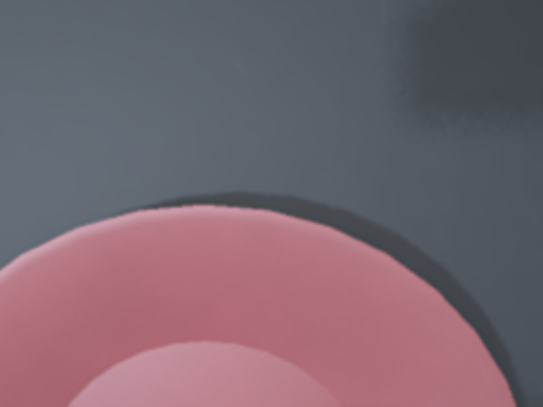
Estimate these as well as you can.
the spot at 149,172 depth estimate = 6.1 in
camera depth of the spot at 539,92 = 6.4 in
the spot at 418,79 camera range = 6.3 in
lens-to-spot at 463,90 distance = 6.3 in
